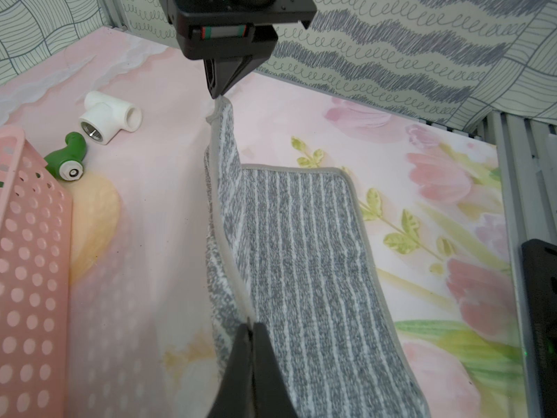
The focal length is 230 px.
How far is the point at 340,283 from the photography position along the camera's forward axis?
0.221 m

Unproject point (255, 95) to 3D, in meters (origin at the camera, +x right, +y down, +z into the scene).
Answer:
(-0.037, -0.163, 0.352)

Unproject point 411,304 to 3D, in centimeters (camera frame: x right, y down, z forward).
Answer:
(11.5, 7.8, 22.1)

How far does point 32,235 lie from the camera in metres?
0.161

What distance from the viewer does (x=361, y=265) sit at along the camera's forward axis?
0.233 meters

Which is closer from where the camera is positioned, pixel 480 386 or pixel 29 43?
pixel 480 386

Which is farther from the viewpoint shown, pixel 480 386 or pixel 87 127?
pixel 87 127

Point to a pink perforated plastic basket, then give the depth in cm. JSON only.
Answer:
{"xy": [24, 275], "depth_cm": 14.5}

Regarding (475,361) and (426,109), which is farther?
(426,109)

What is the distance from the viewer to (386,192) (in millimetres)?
282

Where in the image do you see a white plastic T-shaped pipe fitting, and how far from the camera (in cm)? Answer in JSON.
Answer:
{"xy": [110, 116], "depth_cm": 26.2}

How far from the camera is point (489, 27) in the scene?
31.2 cm

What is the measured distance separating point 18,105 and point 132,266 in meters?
0.324

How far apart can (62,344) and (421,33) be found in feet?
1.674

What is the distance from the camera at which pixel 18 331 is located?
0.131 m

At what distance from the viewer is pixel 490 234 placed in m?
0.268

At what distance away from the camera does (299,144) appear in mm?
307

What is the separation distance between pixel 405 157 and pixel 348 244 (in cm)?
14.7
